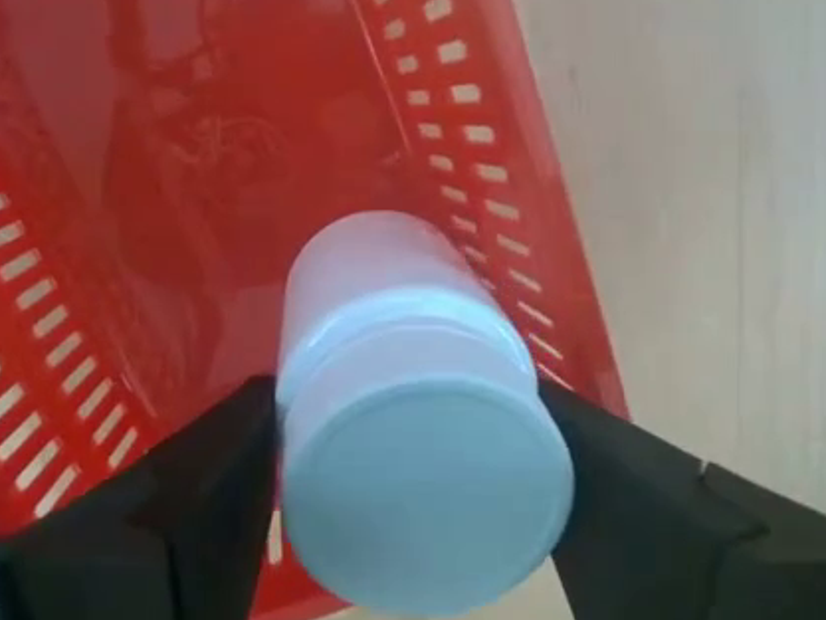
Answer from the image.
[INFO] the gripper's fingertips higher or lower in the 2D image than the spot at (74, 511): Higher
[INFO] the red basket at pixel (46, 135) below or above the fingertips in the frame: Above
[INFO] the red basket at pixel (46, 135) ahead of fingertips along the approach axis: 4.5 cm
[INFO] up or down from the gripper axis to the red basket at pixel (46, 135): Up
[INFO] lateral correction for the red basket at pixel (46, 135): Left
